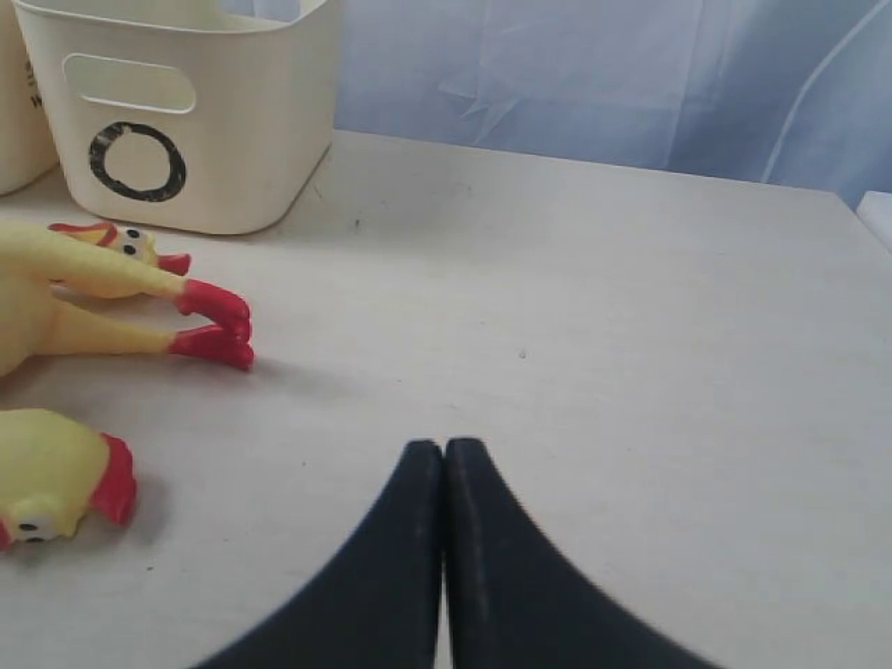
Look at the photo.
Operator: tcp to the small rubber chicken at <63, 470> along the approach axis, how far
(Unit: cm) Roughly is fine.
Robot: 14 centimeters forward.
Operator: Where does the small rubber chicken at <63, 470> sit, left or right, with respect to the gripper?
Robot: I'm going with left.
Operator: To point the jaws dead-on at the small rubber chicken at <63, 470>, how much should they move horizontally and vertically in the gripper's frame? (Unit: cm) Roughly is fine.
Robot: It's 15 centimeters left and 9 centimeters down in the gripper's frame.
